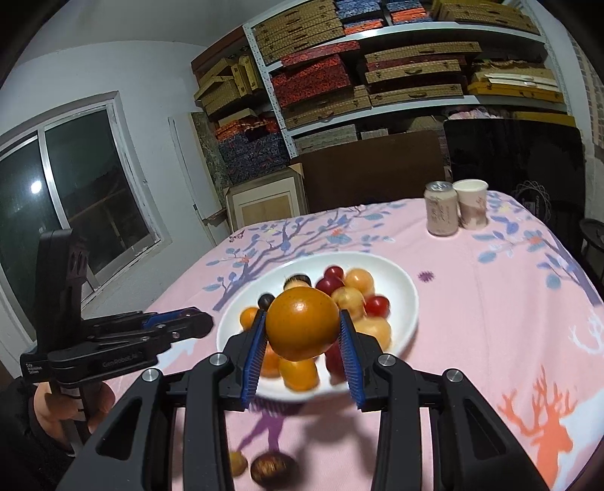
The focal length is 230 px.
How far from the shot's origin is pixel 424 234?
40.5 cm

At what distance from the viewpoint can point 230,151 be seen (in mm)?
1587

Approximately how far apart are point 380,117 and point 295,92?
1.626 ft

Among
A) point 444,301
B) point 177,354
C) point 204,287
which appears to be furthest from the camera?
point 204,287

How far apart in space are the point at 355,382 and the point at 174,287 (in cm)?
56.6

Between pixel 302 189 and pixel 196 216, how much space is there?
768mm

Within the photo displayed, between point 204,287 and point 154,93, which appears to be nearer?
point 204,287

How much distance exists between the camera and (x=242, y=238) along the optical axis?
0.688m

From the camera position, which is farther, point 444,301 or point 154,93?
point 154,93

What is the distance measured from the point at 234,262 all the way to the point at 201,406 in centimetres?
52.2

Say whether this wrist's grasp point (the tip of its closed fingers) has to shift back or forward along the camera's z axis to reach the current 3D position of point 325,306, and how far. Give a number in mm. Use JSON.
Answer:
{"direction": "back", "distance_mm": 19}

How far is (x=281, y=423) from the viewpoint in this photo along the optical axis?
0.607ft

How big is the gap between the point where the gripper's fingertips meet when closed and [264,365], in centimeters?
12.5

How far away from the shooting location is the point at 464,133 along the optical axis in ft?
2.662

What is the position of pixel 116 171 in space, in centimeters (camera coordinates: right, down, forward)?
(-118.7, -54.5, 104.3)

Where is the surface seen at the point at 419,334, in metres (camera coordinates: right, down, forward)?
(0.129, 0.086, 0.226)

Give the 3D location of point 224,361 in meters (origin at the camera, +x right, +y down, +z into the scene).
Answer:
(-0.028, 0.037, 0.073)

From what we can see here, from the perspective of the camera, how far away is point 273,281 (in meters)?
0.377

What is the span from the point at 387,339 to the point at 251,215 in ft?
4.820

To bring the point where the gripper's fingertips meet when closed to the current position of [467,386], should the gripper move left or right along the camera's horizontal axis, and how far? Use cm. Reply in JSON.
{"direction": "right", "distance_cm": 5.4}

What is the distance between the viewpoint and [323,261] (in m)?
0.382

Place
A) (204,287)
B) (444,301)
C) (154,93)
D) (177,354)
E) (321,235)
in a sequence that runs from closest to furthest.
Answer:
(444,301), (177,354), (204,287), (321,235), (154,93)

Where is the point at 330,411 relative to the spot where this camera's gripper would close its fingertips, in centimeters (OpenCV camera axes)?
(2.4, 10.8, 5.5)

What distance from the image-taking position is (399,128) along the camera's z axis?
43.05 inches

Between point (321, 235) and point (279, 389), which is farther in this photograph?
point (321, 235)

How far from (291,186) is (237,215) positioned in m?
0.481

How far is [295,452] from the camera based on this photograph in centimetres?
15.4
